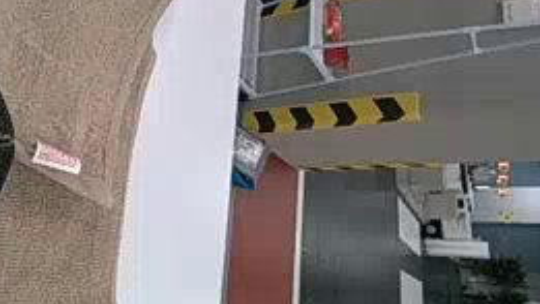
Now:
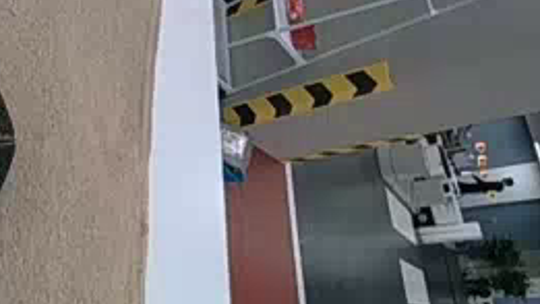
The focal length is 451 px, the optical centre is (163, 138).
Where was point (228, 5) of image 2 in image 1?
[264, 5]
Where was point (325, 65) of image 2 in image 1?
[354, 85]
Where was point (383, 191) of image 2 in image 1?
[395, 199]
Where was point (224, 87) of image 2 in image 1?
[247, 91]
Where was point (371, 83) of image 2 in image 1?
[399, 112]
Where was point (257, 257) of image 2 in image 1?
[257, 261]
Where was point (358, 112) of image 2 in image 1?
[382, 137]
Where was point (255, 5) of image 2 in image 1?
[292, 10]
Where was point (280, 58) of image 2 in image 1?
[309, 73]
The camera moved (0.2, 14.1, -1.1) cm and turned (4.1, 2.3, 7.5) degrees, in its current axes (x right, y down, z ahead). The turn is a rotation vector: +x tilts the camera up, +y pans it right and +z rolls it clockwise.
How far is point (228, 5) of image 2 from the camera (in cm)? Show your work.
In image 1: (264, 5)
Lens distortion: small
With the camera's turn undone = (264, 5) rotated by (-4.1, -2.3, -7.5) degrees = (228, 30)
Shift in y = 30 - 5 = 25 px
Pixels from centre = 30 - 138 = -108 px
Depth = (focal length × move down - pixels from centre × move ahead) / shift = (451 × 14.1 - (-108) × (-1.1)) / 25 = (6359.1 - 118.8) / 25 = 6240.3 / 25 = 249.6 cm
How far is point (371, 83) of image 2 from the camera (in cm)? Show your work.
In image 1: (399, 112)
Lens distortion: small
With the camera's turn undone = (399, 112) rotated by (-4.1, -2.3, -7.5) degrees = (372, 116)
Shift in y = 116 - 83 = 33 px
Pixels from centre = 116 - 138 = -22 px
Depth = (focal length × move down - pixels from centre × move ahead) / shift = (451 × 14.1 - (-22) × (-1.1)) / 33 = (6359.1 - 24.2) / 33 = 6334.9 / 33 = 192.0 cm
